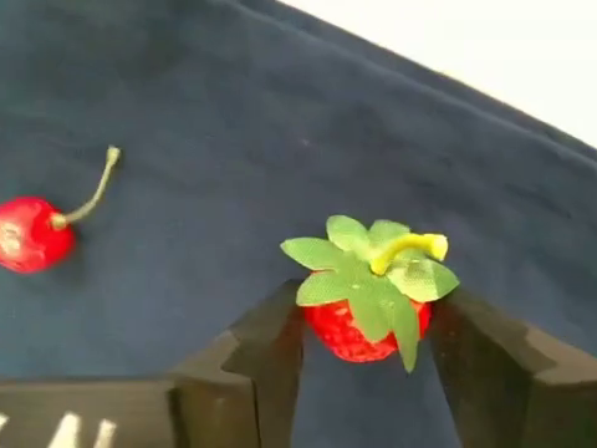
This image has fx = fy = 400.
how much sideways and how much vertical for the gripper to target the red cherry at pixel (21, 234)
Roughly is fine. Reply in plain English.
10 centimetres to the left and 1 centimetre up in the end effector's frame.
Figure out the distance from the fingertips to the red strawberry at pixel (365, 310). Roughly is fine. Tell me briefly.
Approximately 2 centimetres.
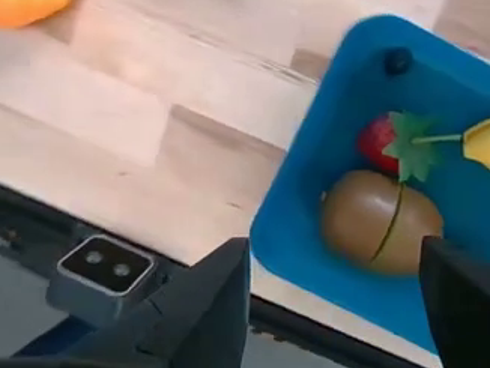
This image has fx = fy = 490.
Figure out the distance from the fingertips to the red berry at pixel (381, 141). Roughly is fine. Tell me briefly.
Approximately 15 centimetres.
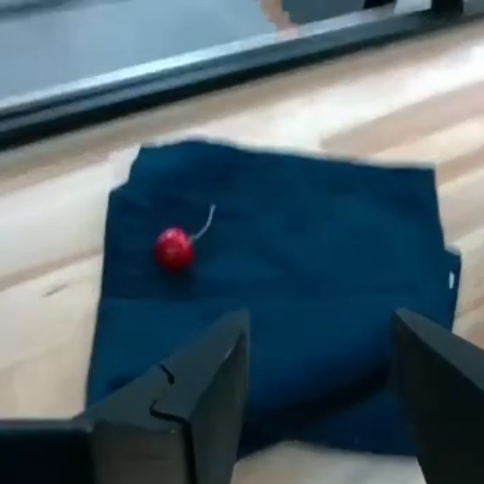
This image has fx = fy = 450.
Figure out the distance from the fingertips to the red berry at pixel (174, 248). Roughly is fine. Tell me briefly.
Approximately 17 centimetres.
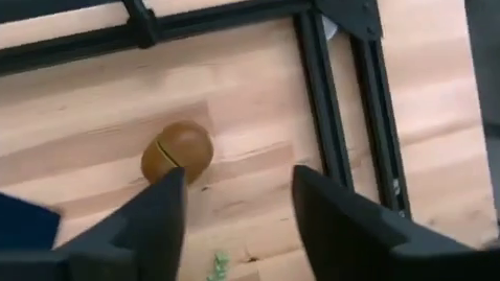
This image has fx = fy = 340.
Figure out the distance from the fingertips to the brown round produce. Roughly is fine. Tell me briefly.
Approximately 17 centimetres.
